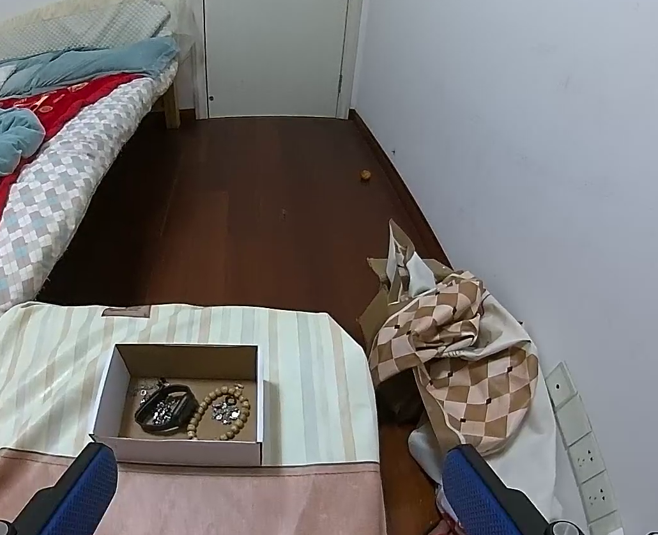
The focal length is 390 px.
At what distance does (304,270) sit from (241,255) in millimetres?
218

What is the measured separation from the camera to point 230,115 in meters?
2.25

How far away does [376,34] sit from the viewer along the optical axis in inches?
70.95

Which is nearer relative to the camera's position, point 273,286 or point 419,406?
point 419,406

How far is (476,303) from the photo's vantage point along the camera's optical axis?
83.6cm

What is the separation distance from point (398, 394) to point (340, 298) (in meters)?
0.42

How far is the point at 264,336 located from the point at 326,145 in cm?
170.7

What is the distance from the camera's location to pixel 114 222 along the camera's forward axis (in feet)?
4.51

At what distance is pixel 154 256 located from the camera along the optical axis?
1260 millimetres

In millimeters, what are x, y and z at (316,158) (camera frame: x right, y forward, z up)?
(-52, 1915, 546)

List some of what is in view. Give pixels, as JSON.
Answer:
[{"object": "black bracelet", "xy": [165, 404]}, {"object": "wooden bead bracelet", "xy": [221, 408]}]

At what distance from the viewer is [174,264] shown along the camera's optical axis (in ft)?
4.07

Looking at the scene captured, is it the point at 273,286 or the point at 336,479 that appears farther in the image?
the point at 273,286

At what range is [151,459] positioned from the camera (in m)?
0.36

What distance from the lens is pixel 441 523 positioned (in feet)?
2.30

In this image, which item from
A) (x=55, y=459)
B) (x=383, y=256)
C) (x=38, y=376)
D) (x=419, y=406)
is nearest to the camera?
(x=55, y=459)

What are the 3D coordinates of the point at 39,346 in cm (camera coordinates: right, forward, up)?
(-41.5, 44.8, -9.8)

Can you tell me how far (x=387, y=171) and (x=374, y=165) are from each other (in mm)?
107
